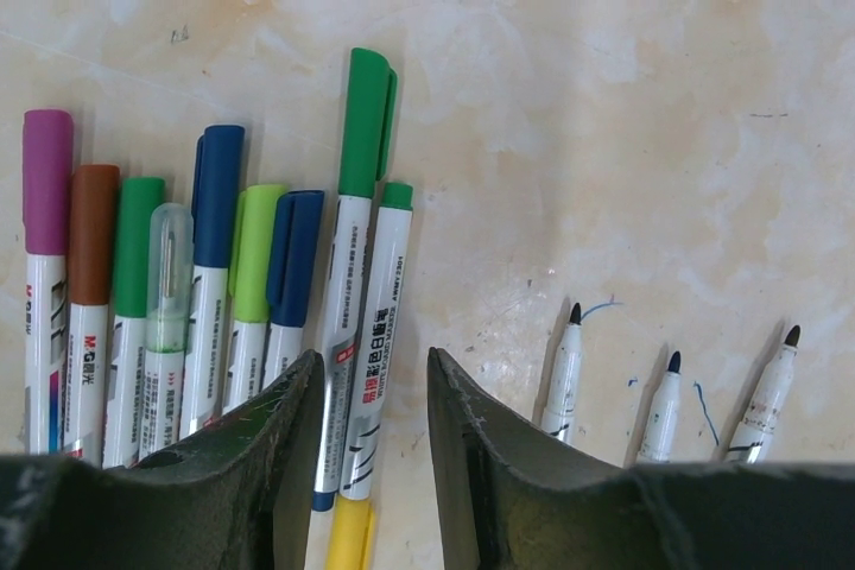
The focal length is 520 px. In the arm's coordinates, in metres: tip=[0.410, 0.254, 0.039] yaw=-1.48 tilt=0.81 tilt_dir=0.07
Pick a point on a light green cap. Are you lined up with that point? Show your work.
Light green cap: pixel (258, 201)
Spot straight below the gripper: (376, 352)
Gap right in the picture ≈ -0.035 m
Gap up in the picture ≈ 0.045 m
Picture right, in the arm's axes = (cos(yaw), sin(yaw)) = (cos(-1.48), sin(-1.48)) = (0.091, -0.996)
Picture up, in the arm's axes = (-sin(yaw), cos(yaw)) = (0.996, 0.091)
Move = gap right * picture right + gap up * picture up = -0.035 * (0.091, -0.996) + 0.045 * (0.996, 0.091) = (0.042, 0.039) m
Target = tip + move = (0.410, 0.254) + (0.042, 0.039) = (0.452, 0.293) m
Distance to move = sqrt(0.042^2 + 0.039^2) = 0.057 m
Lined up (within 0.02 m)? 0.057 >= 0.02, so no
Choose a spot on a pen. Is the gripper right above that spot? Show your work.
Pen: pixel (369, 76)
Spot straight below the gripper: (376, 352)
Gap right in the picture ≈ -0.003 m
Gap up in the picture ≈ 0.082 m
Picture right, in the arm's axes = (cos(yaw), sin(yaw)) = (cos(-1.48), sin(-1.48)) = (0.091, -0.996)
Picture up, in the arm's axes = (-sin(yaw), cos(yaw)) = (0.996, 0.091)
Move = gap right * picture right + gap up * picture up = -0.003 * (0.091, -0.996) + 0.082 * (0.996, 0.091) = (0.081, 0.010) m
Target = tip + move = (0.410, 0.254) + (0.081, 0.010) = (0.491, 0.264) m
Distance to move = sqrt(0.081^2 + 0.010^2) = 0.082 m
Lined up (within 0.02 m)? 0.082 >= 0.02, so no
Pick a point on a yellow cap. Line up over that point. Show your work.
Yellow cap: pixel (346, 545)
Spot straight below the gripper: (376, 352)
Gap right in the picture ≈ -0.010 m
Gap up in the picture ≈ -0.063 m
Picture right, in the arm's axes = (cos(yaw), sin(yaw)) = (cos(-1.48), sin(-1.48)) = (0.091, -0.996)
Picture up, in the arm's axes = (-sin(yaw), cos(yaw)) = (0.996, 0.091)
Move = gap right * picture right + gap up * picture up = -0.010 * (0.091, -0.996) + (-0.063) * (0.996, 0.091) = (-0.064, 0.004) m
Target = tip + move = (0.410, 0.254) + (-0.064, 0.004) = (0.346, 0.258) m
Distance to move = sqrt((-0.064)^2 + 0.004^2) = 0.064 m
Lined up to begin with (within 0.02 m)? 0.064 >= 0.02, so no
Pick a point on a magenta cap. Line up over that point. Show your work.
Magenta cap: pixel (48, 127)
Spot straight below the gripper: (376, 352)
Gap right in the picture ≈ -0.094 m
Gap up in the picture ≈ 0.066 m
Picture right, in the arm's axes = (cos(yaw), sin(yaw)) = (cos(-1.48), sin(-1.48)) = (0.091, -0.996)
Picture up, in the arm's axes = (-sin(yaw), cos(yaw)) = (0.996, 0.091)
Move = gap right * picture right + gap up * picture up = -0.094 * (0.091, -0.996) + 0.066 * (0.996, 0.091) = (0.057, 0.100) m
Target = tip + move = (0.410, 0.254) + (0.057, 0.100) = (0.467, 0.354) m
Distance to move = sqrt(0.057^2 + 0.100^2) = 0.115 m
Lined up to begin with (within 0.02 m)? 0.115 >= 0.02, so no
